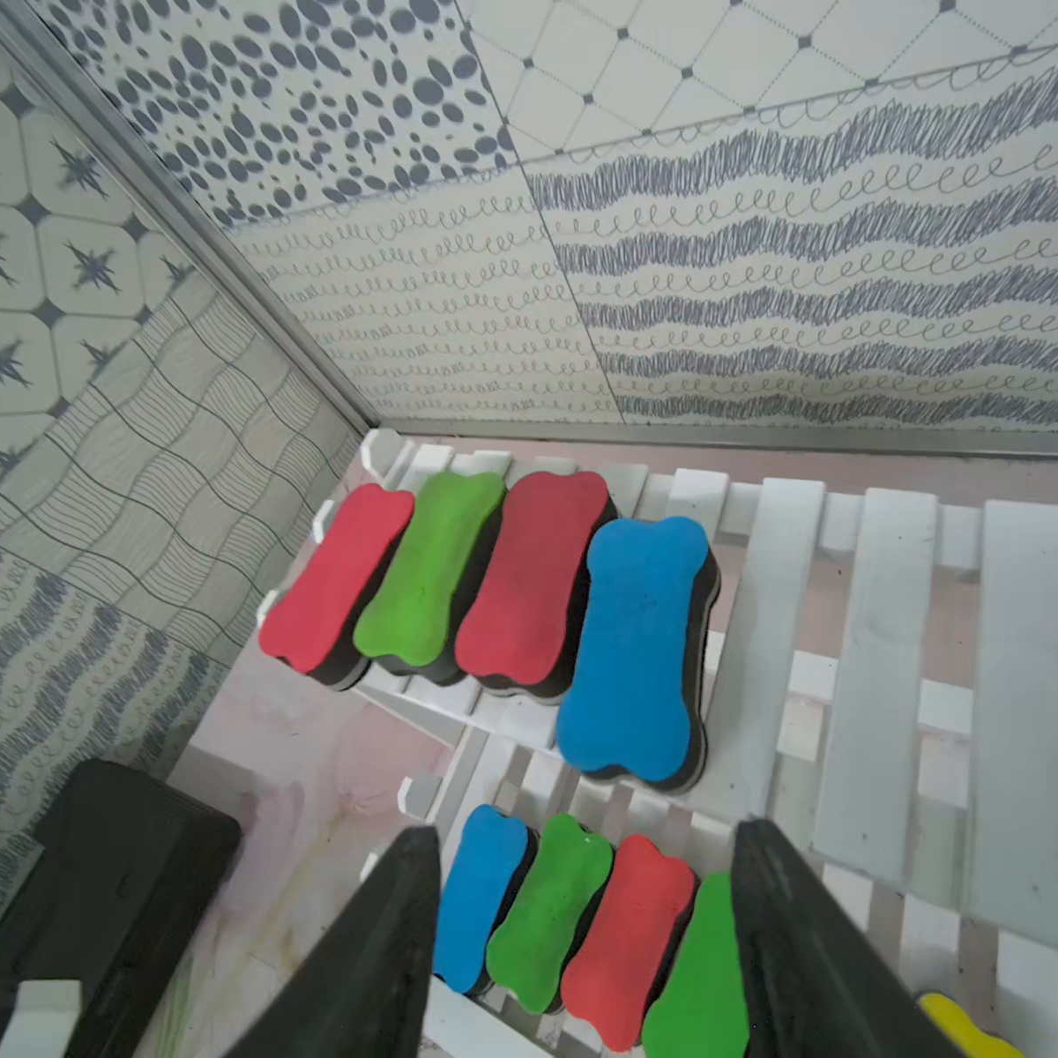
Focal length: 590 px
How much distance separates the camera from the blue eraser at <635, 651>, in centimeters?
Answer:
approx. 16.2 centimeters
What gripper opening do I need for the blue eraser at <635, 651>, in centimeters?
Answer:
approx. 3.4 centimeters
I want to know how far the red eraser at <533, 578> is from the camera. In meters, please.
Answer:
approx. 0.187 meters
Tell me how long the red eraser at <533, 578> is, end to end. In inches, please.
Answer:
approx. 2.8 inches
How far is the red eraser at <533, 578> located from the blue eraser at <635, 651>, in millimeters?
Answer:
approx. 42 millimeters
